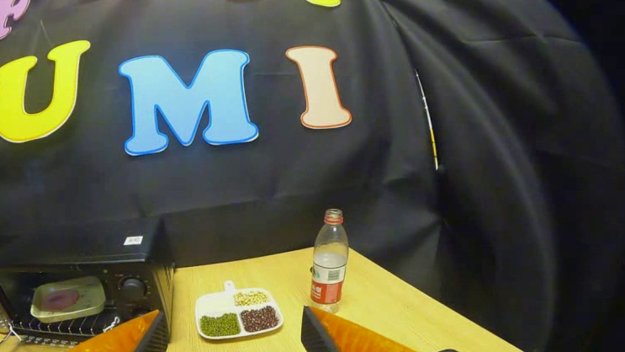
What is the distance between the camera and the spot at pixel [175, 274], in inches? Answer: Around 22.5 inches
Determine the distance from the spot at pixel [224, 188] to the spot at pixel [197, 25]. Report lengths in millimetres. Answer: Around 519 millimetres
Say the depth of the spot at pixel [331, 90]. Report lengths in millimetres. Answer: Around 765 millimetres
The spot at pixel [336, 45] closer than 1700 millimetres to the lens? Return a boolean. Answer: True
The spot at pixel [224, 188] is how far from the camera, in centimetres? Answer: Around 63.0 centimetres
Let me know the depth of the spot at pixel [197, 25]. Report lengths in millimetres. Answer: Around 583 millimetres
